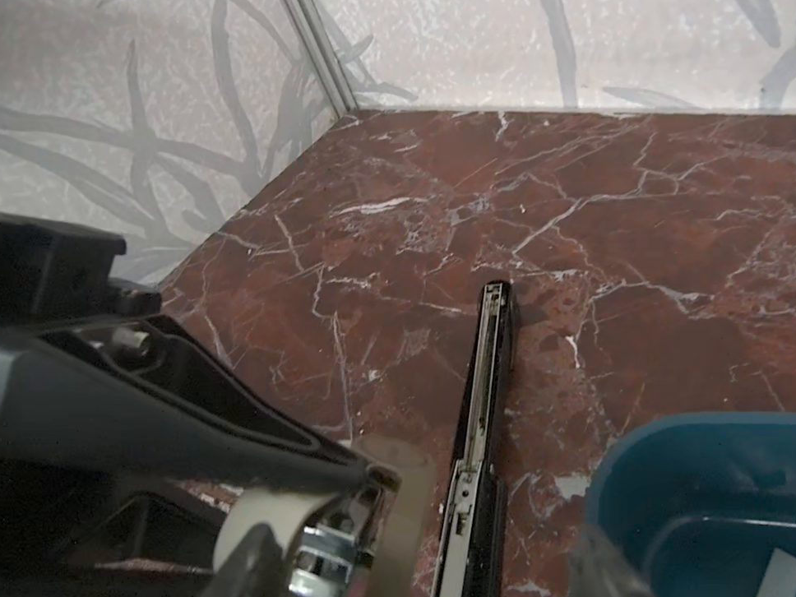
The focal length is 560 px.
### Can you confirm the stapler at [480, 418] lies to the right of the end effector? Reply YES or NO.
YES

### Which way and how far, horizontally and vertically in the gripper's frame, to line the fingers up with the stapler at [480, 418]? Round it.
Right by 4 cm, down by 16 cm

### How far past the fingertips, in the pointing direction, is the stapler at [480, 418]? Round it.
Around 19 cm

